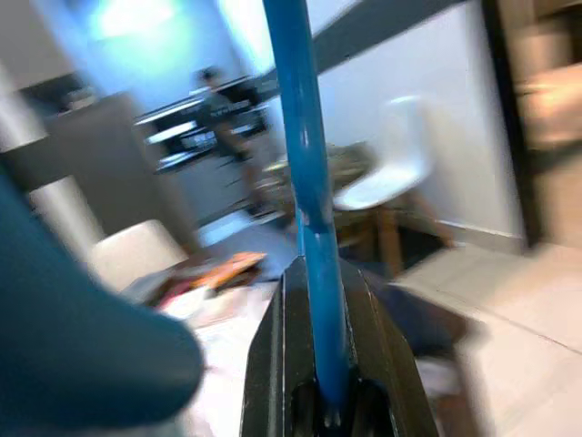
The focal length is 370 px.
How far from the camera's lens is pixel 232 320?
0.404 metres

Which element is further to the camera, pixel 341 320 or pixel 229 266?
pixel 229 266

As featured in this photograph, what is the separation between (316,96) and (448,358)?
0.318 m

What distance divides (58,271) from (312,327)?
1.82 inches

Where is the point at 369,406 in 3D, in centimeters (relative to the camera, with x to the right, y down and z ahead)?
(1.4, 3.4, 6.5)

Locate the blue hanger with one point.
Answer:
[306, 183]

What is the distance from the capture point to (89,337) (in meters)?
0.062

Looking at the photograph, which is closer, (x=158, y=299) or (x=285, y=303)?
(x=285, y=303)

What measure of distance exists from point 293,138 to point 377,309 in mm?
43

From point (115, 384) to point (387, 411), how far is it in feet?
0.156

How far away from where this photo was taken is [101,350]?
62 mm

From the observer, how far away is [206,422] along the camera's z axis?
30.6cm

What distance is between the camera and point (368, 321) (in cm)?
7.7

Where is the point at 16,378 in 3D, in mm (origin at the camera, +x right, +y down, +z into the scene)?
(-42, 25, 58)

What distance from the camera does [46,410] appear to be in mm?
60

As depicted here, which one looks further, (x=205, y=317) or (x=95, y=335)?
(x=205, y=317)

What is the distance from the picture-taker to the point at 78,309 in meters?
0.063

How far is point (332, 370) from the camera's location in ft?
0.215
